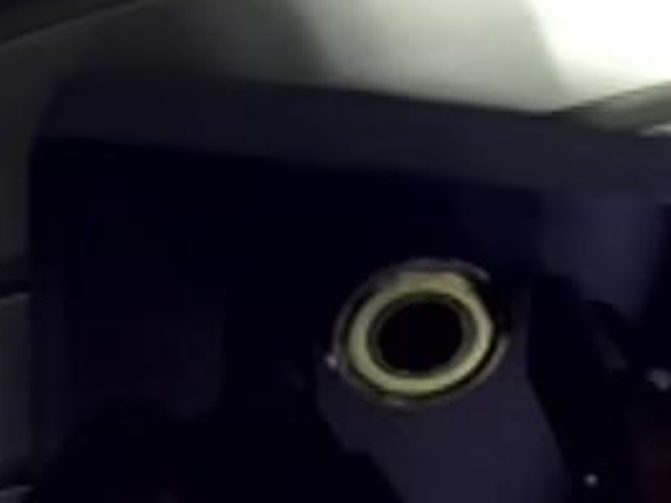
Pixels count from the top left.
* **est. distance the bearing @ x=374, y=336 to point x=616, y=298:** 50 mm
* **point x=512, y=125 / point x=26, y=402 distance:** 116 mm
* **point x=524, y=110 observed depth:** 178 mm
